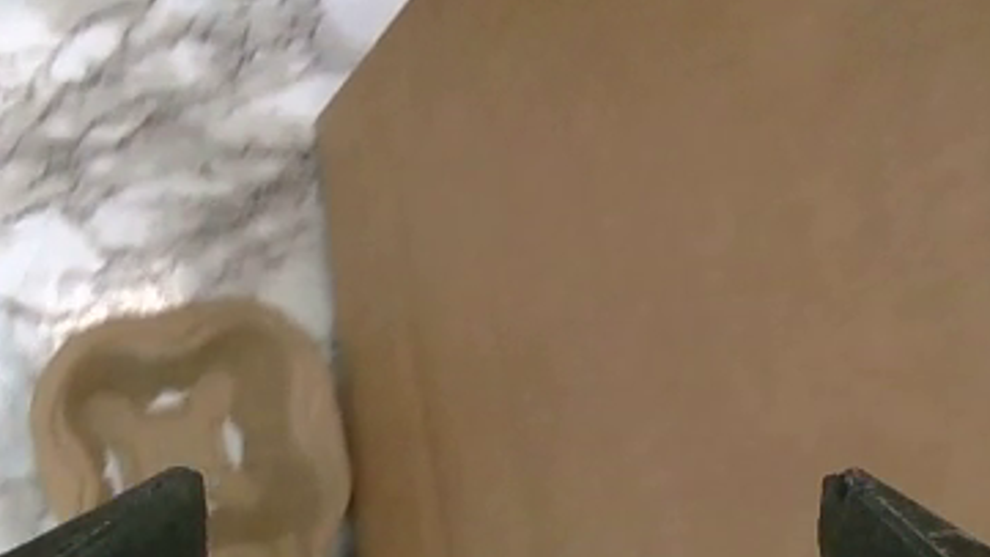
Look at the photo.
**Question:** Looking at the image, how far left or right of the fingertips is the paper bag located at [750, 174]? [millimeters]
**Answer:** 49 mm right

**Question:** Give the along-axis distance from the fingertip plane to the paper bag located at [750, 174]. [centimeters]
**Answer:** approximately 10 cm

